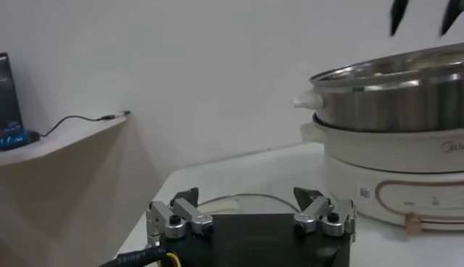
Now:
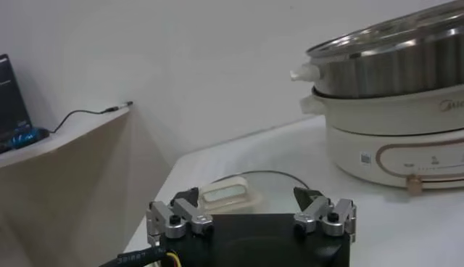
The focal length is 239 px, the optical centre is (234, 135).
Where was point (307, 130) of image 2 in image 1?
[303, 155]
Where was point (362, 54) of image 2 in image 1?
[366, 88]
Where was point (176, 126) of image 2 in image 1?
[172, 140]
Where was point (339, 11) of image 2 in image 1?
[342, 42]
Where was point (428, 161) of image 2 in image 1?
[428, 201]
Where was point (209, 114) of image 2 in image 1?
[206, 131]
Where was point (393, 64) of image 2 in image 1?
[398, 101]
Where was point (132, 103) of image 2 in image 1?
[129, 113]
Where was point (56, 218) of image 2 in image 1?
[35, 224]
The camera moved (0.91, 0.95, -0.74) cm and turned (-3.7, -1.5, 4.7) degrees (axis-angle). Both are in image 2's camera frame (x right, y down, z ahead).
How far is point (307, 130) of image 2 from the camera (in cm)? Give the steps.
Same point in image 1: (303, 155)
Lens distortion: small
Corrected for the turn = (303, 155) rotated by (3.7, 1.5, -4.7) degrees = (310, 134)
Shift in y = 134 - 130 = 4 px, too small to triangulate
Depth by eye: about 66.5 cm
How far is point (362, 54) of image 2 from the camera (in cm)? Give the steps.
Same point in image 1: (366, 88)
Lens distortion: small
Corrected for the turn = (366, 88) rotated by (3.7, 1.5, -4.7) degrees = (371, 60)
Shift in x = 371 - 362 = 9 px, too small to triangulate
Depth by eye: about 29.2 cm
